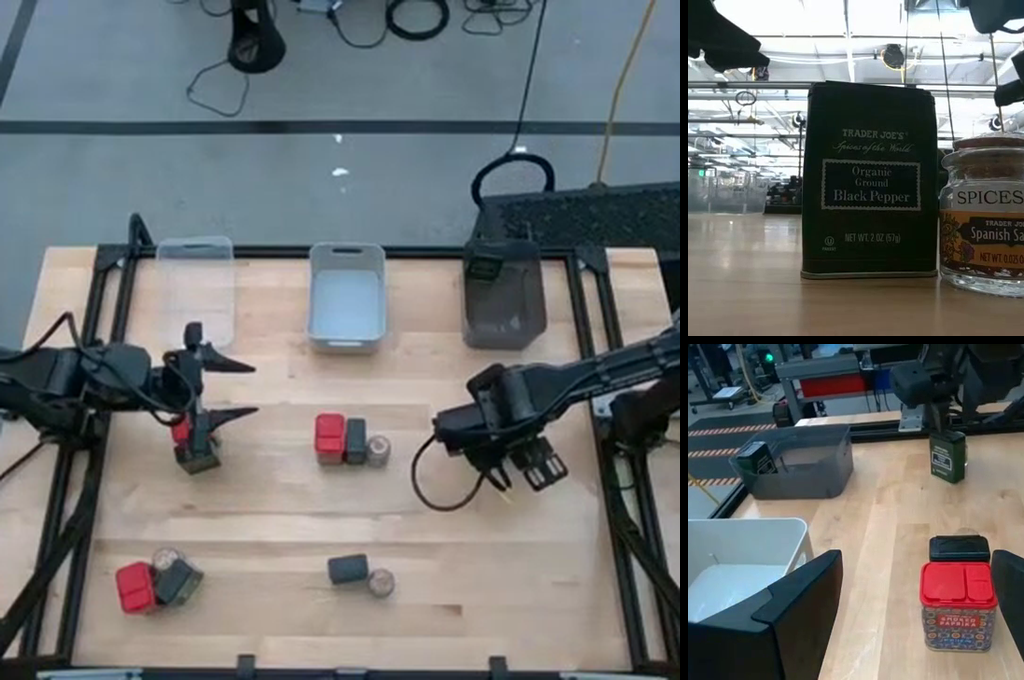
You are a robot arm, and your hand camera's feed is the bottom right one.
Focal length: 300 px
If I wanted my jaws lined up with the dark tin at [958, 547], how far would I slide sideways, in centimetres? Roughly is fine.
It's 6 cm right.
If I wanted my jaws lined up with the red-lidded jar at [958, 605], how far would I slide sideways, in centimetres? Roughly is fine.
It's 5 cm right.
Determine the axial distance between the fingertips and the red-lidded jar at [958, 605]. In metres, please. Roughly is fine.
0.11 m from the fingertips.
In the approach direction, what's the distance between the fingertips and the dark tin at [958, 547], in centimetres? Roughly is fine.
Roughly 17 cm.
